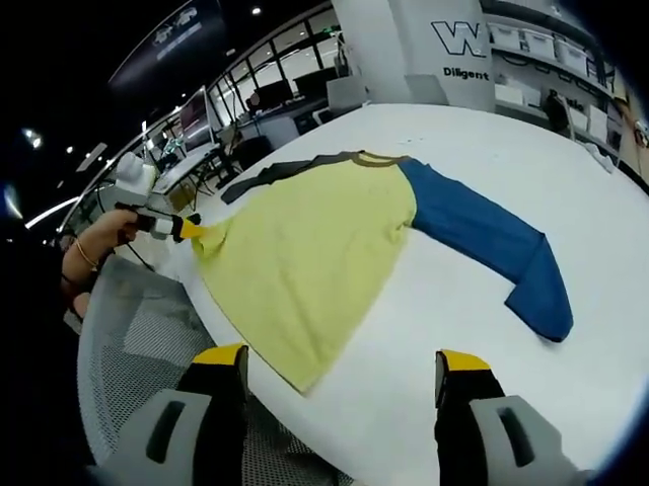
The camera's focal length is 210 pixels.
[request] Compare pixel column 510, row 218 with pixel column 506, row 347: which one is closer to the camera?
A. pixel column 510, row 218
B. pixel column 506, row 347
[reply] B
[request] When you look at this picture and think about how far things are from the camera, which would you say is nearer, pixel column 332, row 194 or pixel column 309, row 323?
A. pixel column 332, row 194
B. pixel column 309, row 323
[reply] B
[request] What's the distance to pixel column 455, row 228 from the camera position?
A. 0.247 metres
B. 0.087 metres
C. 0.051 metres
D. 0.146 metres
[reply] A
